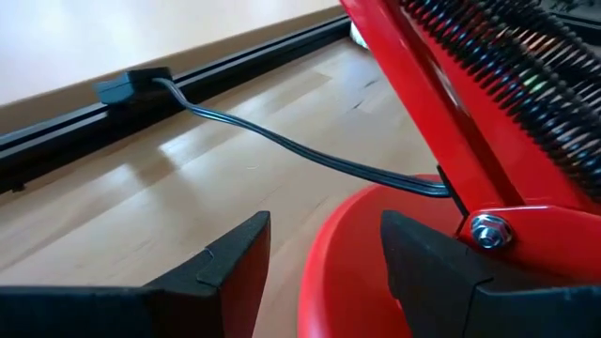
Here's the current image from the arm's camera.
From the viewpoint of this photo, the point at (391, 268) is 4 inches away.
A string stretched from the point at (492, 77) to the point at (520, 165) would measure 1 inch.
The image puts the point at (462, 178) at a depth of 3 inches.
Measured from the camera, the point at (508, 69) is 3 inches away.
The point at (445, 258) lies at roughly 3 inches from the camera.
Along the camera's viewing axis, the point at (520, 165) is 3 inches out.
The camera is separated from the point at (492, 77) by 3 inches.
